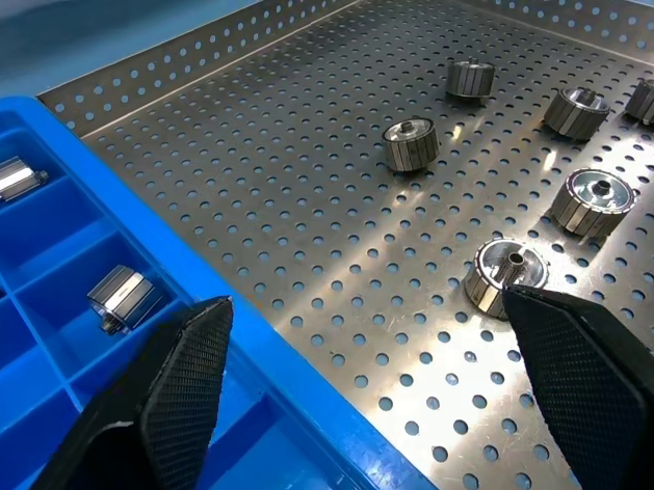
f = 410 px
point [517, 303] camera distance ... 10 centimeters
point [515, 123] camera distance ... 33 centimeters
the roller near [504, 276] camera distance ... 22 centimeters
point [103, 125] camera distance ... 34 centimeters
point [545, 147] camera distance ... 30 centimeters
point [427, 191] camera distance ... 28 centimeters
